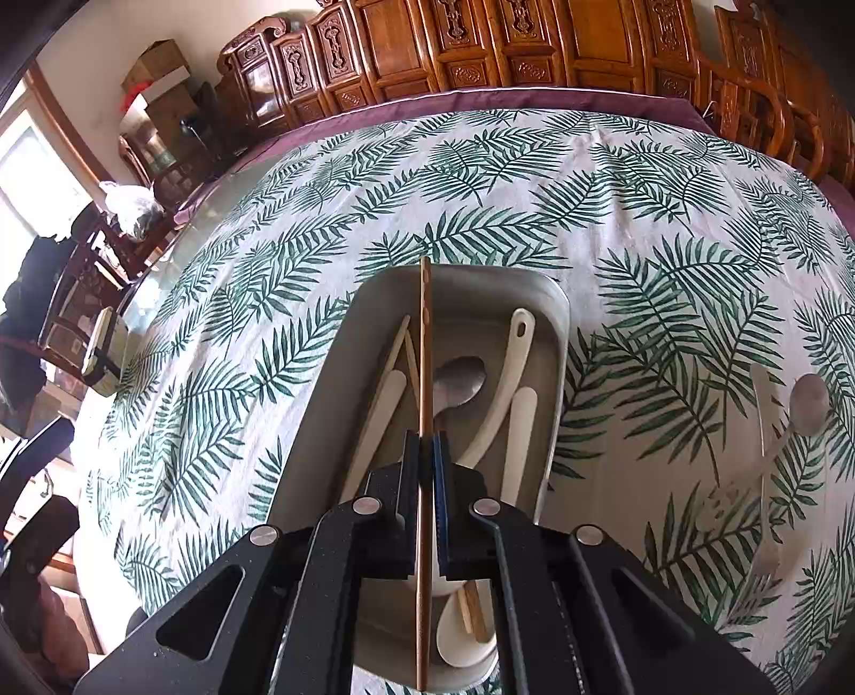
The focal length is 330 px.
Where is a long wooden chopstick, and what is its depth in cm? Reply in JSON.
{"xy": [425, 321], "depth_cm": 15.2}
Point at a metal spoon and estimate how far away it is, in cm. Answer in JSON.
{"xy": [460, 380], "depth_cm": 20.4}
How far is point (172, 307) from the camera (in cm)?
39.8
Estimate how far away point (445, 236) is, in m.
0.278
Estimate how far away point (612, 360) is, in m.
0.183
